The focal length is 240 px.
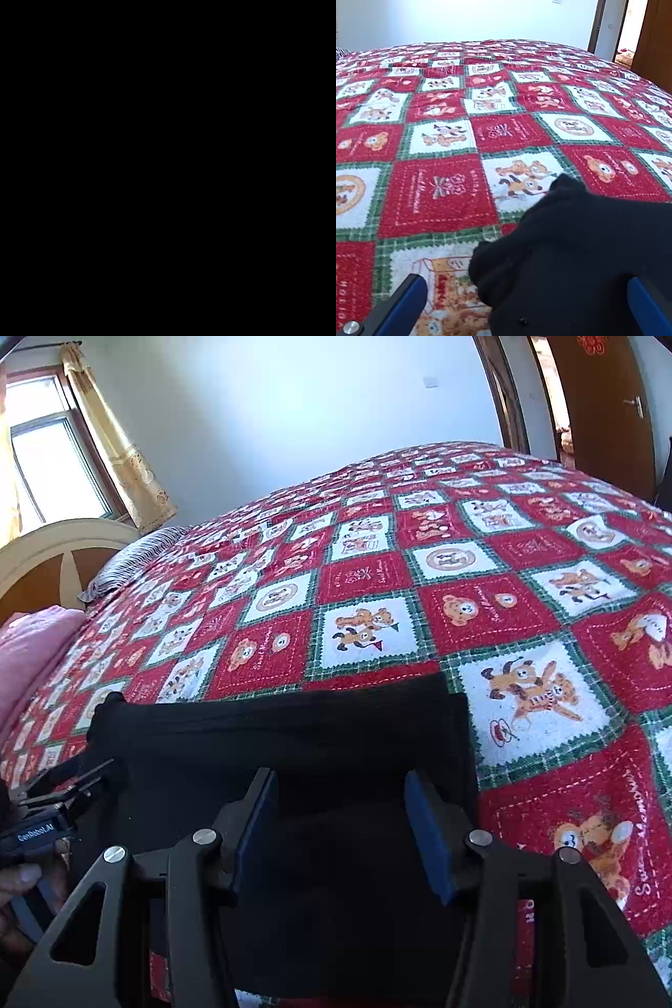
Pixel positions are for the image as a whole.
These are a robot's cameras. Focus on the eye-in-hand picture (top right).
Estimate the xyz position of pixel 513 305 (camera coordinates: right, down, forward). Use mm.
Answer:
(3, 56, 88)

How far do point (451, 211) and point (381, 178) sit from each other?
0.258 ft

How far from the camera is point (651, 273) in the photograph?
9.3 centimetres

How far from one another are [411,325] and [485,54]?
0.848 meters

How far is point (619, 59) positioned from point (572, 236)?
15.972ft

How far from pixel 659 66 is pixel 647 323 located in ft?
9.741

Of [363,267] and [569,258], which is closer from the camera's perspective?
[569,258]

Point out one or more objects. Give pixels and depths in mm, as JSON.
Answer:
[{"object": "black pants", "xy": [631, 253], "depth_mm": 99}]

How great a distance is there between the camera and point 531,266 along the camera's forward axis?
0.098 metres

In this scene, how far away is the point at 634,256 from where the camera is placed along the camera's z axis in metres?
0.099

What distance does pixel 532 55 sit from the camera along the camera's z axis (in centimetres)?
81.9

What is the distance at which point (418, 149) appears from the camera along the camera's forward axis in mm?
241

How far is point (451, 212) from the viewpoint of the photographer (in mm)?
173

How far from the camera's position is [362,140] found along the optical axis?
247 mm

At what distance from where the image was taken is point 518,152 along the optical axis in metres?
0.247

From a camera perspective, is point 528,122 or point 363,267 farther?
point 528,122

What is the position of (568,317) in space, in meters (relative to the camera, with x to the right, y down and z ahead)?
(0.026, 0.061, 0.083)

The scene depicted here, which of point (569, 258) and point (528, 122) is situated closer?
point (569, 258)
